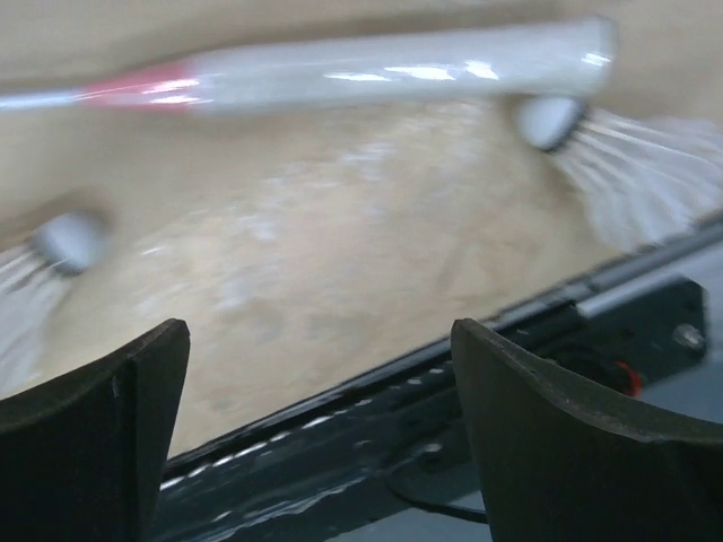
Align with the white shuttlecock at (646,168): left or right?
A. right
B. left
A. right
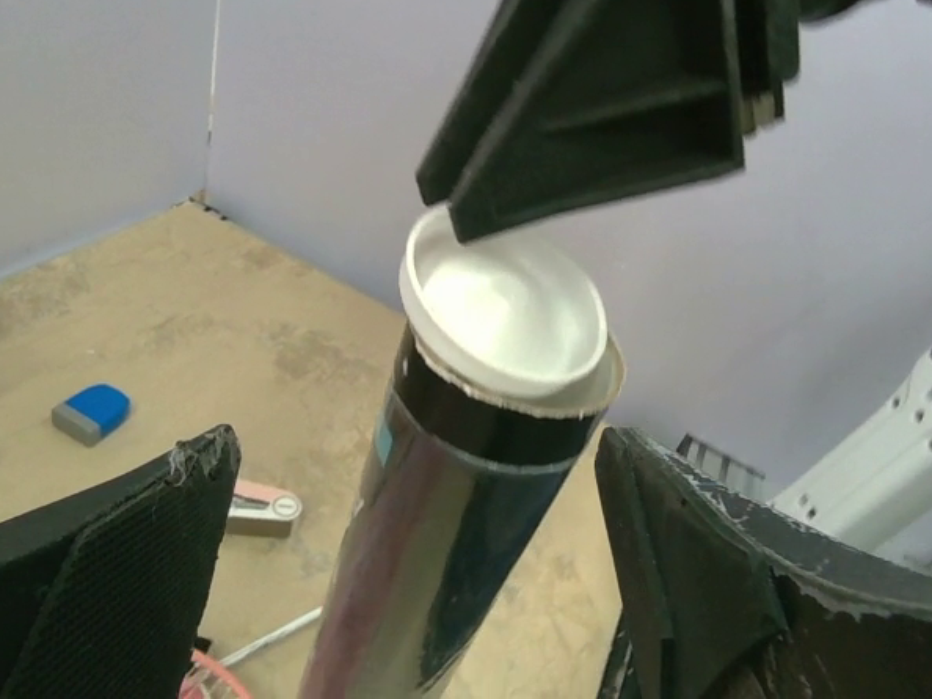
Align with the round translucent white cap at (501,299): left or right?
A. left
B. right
B. right
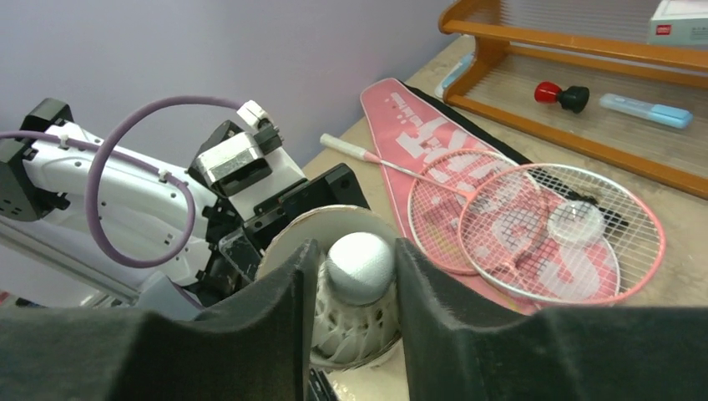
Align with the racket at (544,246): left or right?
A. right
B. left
A. right
